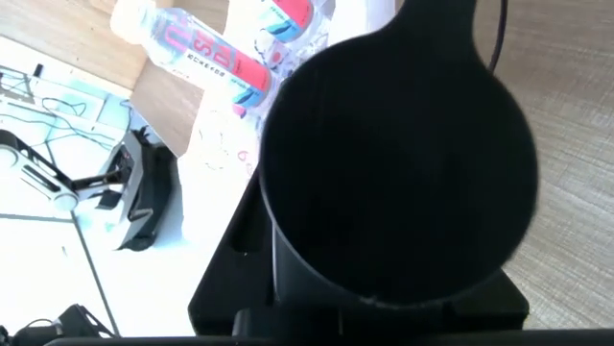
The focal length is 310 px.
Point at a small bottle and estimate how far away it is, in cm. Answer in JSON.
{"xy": [188, 49], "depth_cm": 27.8}
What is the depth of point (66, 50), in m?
0.585
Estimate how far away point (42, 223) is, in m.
2.351
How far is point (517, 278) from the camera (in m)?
0.205
